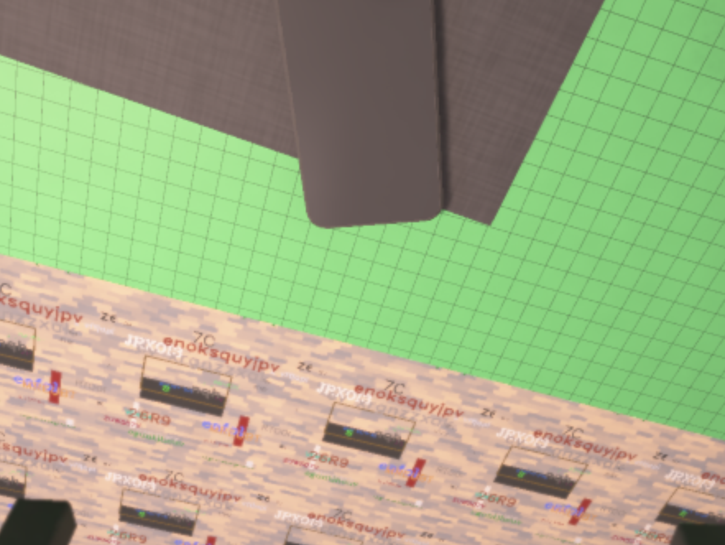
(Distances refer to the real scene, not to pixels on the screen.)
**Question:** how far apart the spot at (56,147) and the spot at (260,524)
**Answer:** distance from the spot at (56,147) to the spot at (260,524) is roughly 1253 mm

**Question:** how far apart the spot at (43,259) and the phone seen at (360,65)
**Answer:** distance from the spot at (43,259) to the phone seen at (360,65) is roughly 211 mm

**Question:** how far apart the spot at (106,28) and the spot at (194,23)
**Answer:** distance from the spot at (106,28) to the spot at (194,23) is roughly 42 mm

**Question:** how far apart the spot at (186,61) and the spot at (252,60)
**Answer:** distance from the spot at (186,61) to the spot at (252,60) is roughly 32 mm

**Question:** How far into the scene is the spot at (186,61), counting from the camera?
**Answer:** The range from the camera to the spot at (186,61) is 367 mm.

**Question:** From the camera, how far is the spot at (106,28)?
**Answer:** The depth of the spot at (106,28) is 361 mm.

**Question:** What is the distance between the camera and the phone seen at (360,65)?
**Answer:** The range from the camera to the phone seen at (360,65) is 357 mm.

